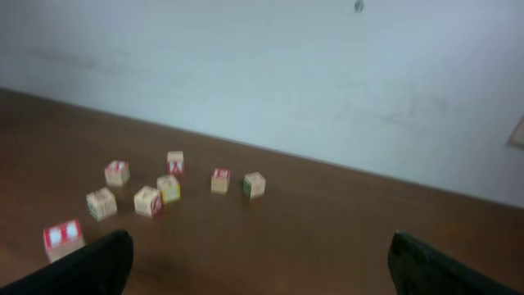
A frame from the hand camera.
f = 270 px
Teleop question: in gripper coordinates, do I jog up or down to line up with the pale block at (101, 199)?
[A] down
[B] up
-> [A] down
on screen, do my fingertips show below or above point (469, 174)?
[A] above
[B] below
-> [B] below
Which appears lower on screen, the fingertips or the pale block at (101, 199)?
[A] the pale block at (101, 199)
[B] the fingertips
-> [B] the fingertips
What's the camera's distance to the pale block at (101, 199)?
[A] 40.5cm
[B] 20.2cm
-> [A] 40.5cm
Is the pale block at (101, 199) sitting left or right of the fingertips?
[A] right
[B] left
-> [B] left
